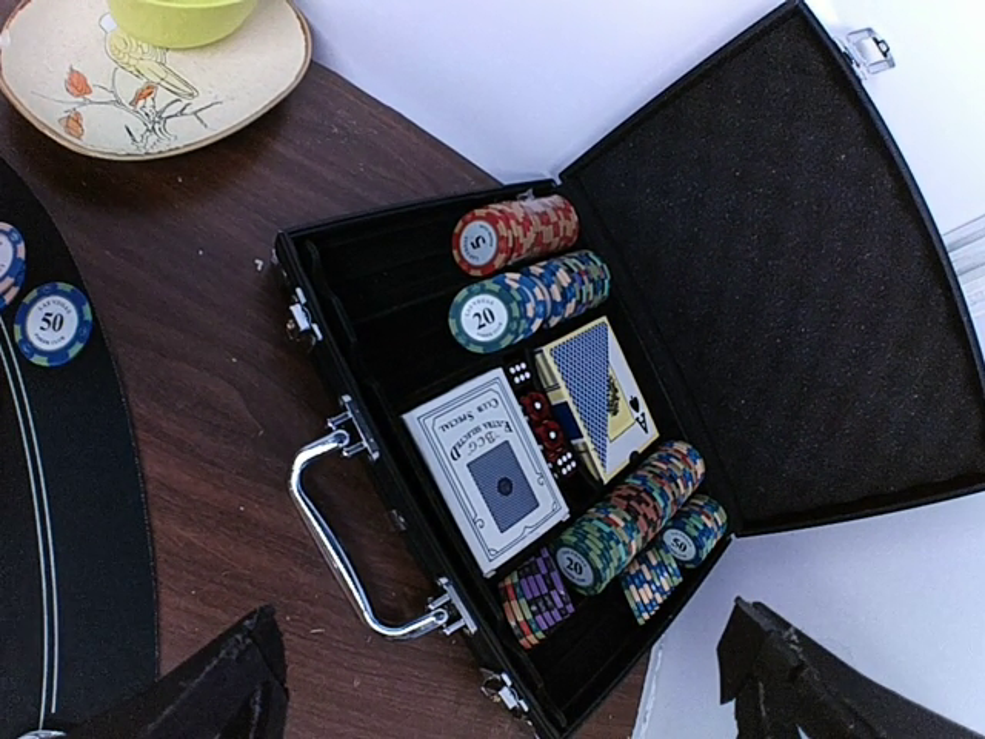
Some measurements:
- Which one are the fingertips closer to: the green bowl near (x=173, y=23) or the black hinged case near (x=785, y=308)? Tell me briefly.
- I'd say the black hinged case.
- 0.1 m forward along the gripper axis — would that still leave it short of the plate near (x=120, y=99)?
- Yes
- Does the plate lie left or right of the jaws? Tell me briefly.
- left
